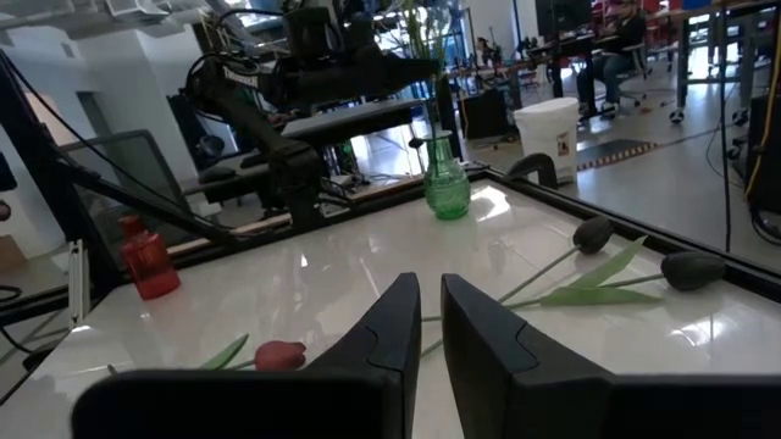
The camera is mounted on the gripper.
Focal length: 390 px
To be in line with the dark bud at (692, 268), the fingertips should slide 254 millimeters right.
From where the picture was taken, the stem at (643, 279) is about 374 millimeters away.
For the fingers to line up with the red tulip at (277, 354), the hand should shift 118 millimeters left.
The axial distance from the jaws to the red tulip at (277, 354) is 196 millimeters.
The z-distance from the camera to the dark bud at (692, 268) is 344 millimeters.
For alignment with the leaf at (619, 261), the direction of travel is right.
